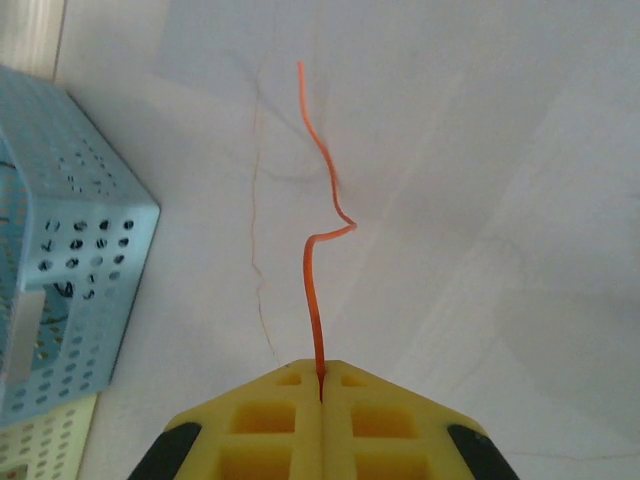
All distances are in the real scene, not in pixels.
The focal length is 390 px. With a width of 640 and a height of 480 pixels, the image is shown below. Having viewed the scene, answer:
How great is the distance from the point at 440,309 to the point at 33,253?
9.05 inches

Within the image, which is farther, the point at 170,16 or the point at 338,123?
the point at 170,16

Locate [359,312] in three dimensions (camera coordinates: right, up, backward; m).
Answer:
(0.018, -0.032, -0.171)

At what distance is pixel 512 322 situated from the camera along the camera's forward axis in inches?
5.12

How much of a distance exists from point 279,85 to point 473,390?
0.17 m

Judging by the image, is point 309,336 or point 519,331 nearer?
point 519,331

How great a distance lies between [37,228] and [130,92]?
15.2 centimetres

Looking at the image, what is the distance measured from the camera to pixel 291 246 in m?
0.20

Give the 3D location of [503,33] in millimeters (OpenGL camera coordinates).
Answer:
(63, 70, -131)

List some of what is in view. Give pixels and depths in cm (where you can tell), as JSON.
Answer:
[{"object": "orange cable", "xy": [309, 271]}, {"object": "blue basket", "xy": [60, 301], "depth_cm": 27.0}]

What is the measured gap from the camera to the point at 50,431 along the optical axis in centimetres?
34.1

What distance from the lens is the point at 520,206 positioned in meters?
0.13

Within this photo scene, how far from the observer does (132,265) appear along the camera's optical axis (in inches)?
11.55

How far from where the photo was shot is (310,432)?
0.203ft

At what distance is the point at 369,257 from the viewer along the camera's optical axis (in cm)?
16.7

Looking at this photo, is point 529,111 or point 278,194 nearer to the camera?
point 529,111

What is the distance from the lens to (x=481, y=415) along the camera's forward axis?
0.14m

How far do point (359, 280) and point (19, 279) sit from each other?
0.21 metres
